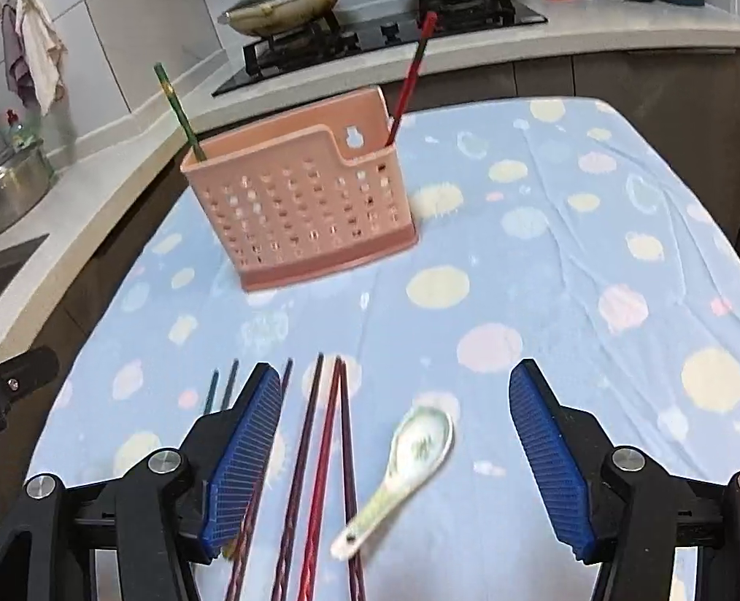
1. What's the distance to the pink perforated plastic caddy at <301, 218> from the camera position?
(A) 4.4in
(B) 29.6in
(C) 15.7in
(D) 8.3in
C
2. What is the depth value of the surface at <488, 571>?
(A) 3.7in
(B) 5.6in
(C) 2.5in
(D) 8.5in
D
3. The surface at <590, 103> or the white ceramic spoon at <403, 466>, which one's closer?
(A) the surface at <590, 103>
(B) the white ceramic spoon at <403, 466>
B
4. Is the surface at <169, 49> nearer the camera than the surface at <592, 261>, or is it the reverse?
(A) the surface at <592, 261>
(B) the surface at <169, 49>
A
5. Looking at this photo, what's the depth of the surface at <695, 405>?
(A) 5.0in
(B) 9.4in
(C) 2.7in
B
